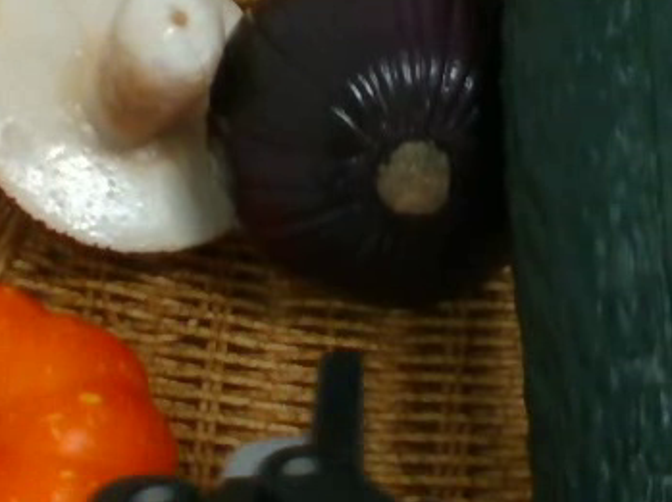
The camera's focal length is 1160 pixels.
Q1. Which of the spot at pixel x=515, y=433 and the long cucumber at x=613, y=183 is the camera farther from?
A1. spot at pixel x=515, y=433

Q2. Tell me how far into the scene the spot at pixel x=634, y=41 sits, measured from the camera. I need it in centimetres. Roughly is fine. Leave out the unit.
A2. 21

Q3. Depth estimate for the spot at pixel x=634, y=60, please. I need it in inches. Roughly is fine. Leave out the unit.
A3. 8

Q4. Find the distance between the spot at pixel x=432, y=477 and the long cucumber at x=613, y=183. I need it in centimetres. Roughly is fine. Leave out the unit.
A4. 10

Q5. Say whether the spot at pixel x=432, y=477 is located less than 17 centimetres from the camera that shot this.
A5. No

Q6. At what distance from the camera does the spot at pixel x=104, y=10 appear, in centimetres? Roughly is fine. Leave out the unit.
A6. 28

